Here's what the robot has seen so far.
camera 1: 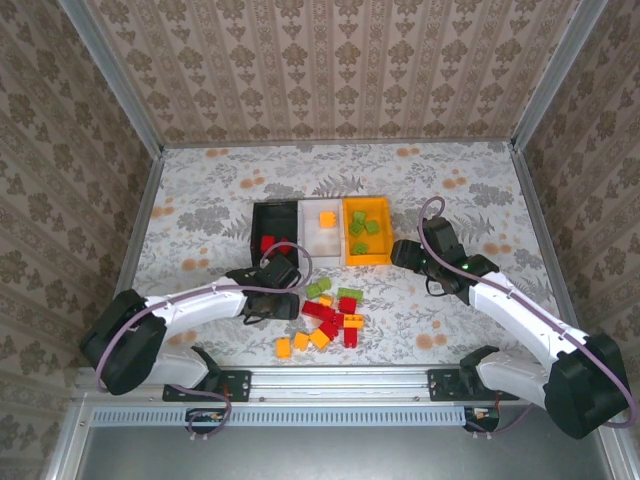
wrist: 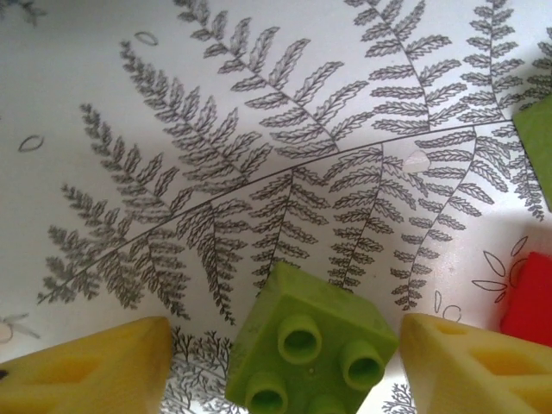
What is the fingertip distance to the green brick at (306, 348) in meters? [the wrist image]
0.020 metres

